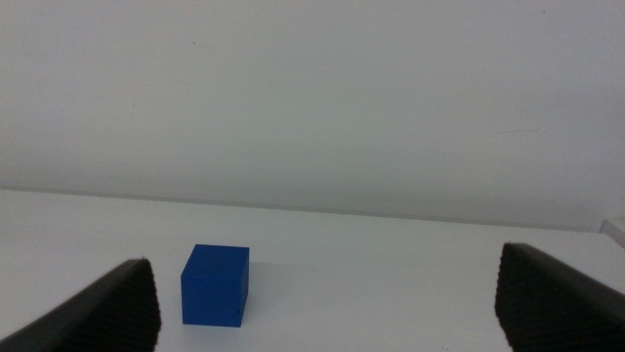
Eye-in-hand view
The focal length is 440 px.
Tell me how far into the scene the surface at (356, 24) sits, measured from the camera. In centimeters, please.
Approximately 56.6 centimeters.
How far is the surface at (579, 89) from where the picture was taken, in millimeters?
Approximately 600 millimeters.
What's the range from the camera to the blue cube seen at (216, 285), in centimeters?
Approximately 36.9 centimeters.
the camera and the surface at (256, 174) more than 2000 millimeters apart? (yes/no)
No.
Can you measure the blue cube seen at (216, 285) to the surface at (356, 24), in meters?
Approximately 0.374 meters.
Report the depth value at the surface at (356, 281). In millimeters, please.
Approximately 468 millimeters.
